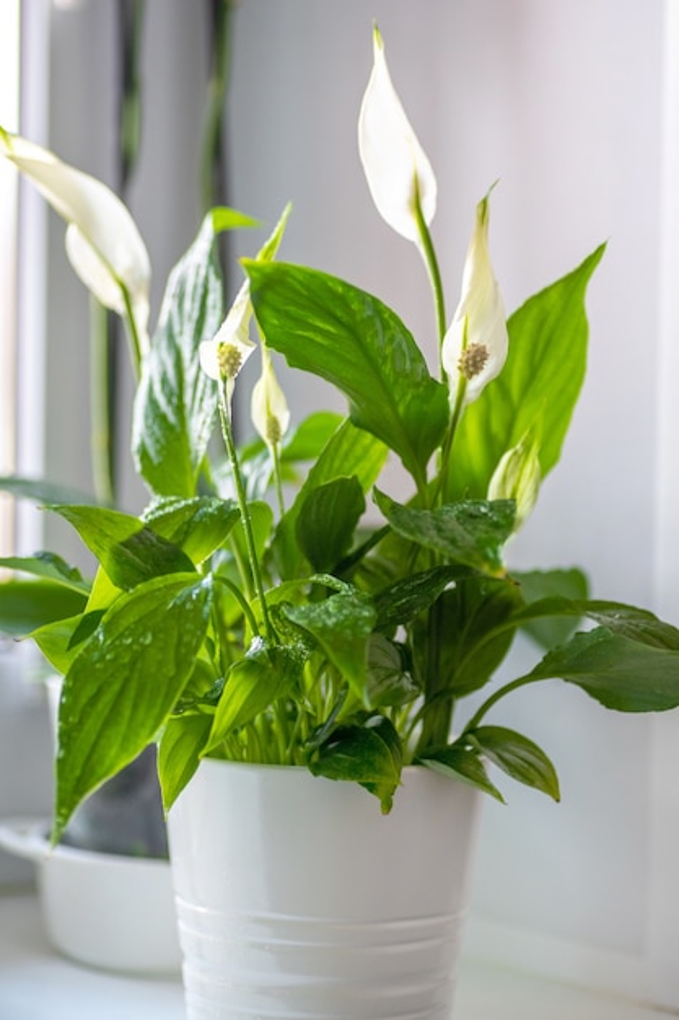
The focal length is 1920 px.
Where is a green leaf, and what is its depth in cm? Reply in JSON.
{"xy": [181, 373], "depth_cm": 85.0}
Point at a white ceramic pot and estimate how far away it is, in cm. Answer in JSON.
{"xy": [319, 893], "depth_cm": 77.5}
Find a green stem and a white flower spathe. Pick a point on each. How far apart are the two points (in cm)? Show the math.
Green stem: pixel (243, 504), depth ≈ 75.7 cm
White flower spathe: pixel (393, 153), depth ≈ 79.0 cm
Difference in the image plane ≈ 15.6 cm
Depth difference = 79.0 − 75.7 = 3.3 cm
Distance = √(difference in the image plane² + depth difference²) = √(15.6² + 3.3²) = 15.9 cm
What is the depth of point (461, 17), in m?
1.047
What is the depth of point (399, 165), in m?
0.789
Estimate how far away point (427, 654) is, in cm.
82.3
